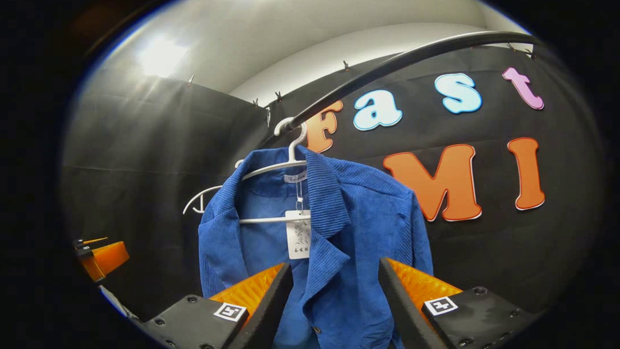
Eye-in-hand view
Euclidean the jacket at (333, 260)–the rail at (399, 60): 0.31 metres
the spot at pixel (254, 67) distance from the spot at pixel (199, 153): 1.97 metres
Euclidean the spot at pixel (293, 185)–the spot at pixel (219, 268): 0.22 metres
